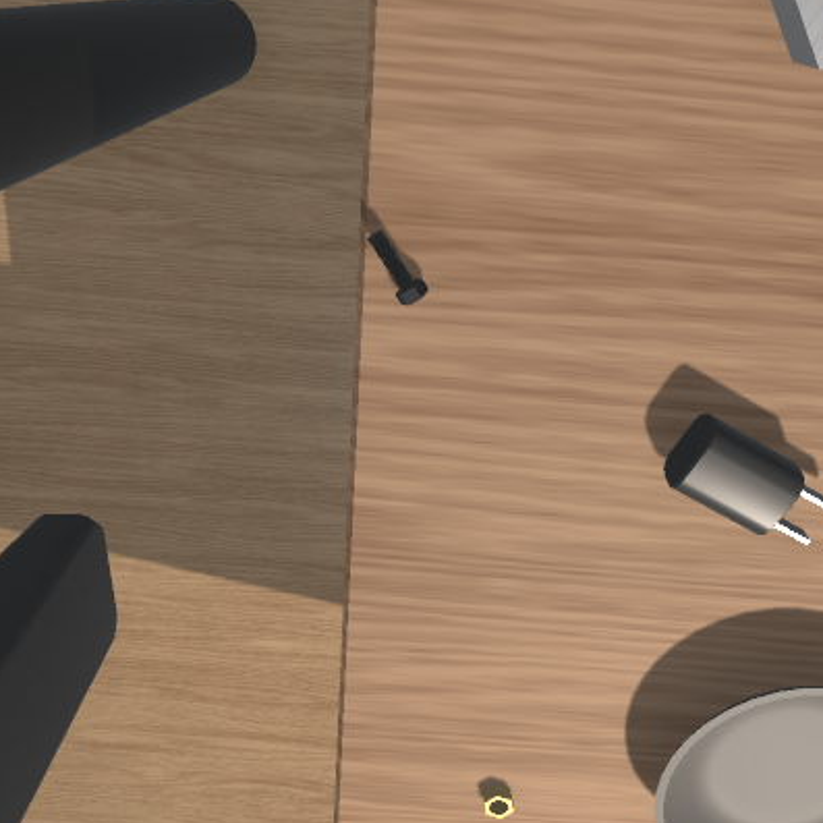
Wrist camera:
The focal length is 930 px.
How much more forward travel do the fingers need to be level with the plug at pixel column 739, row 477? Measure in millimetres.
148

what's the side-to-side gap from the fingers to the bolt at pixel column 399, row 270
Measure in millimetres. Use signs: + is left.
+27

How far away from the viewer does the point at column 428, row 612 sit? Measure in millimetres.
304

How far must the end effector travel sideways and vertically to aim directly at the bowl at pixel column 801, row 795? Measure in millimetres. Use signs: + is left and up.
-110, -212

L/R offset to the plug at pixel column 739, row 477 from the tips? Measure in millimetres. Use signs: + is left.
-69

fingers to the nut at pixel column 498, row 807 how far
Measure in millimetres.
274

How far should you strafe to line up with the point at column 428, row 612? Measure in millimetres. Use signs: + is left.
+21

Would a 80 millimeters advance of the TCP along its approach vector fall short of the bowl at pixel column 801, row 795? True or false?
true

